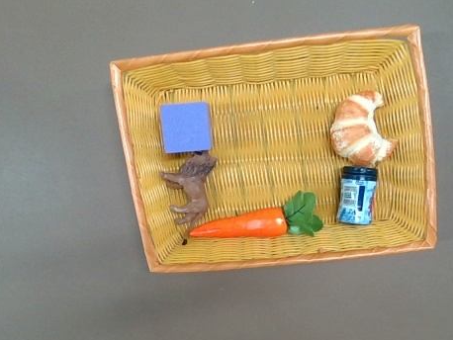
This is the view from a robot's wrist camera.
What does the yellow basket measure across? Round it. 39 cm
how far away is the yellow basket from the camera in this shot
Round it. 50 cm
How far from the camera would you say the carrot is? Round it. 55 cm
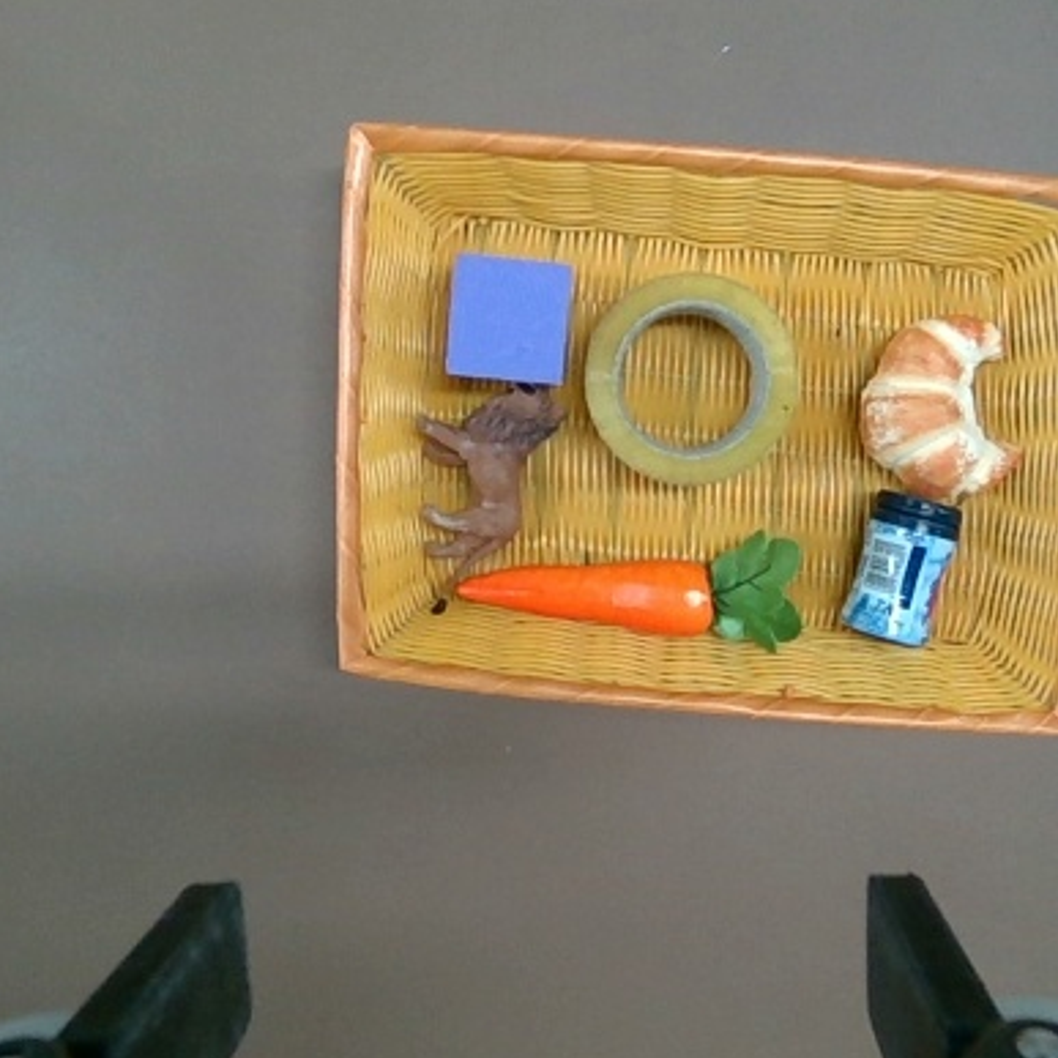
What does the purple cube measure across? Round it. 6 cm
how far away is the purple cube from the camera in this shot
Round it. 53 cm
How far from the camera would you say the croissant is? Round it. 55 cm
